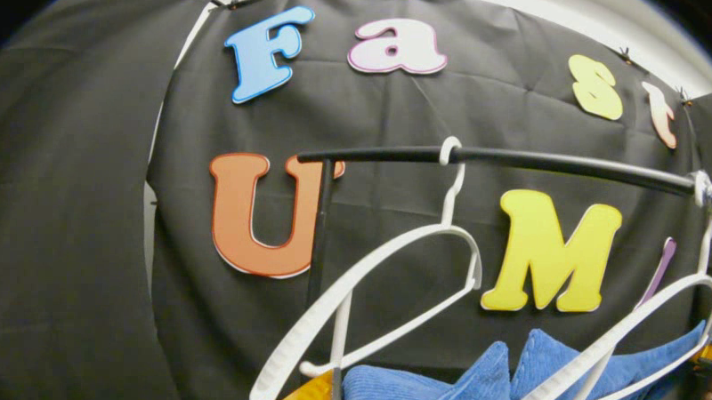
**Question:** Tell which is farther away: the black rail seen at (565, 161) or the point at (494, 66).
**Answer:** the point at (494, 66)

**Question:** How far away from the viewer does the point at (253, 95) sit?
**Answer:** 60.3 centimeters

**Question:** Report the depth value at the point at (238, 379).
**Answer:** 53.4 centimeters

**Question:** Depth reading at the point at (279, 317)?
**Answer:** 53.2 centimeters

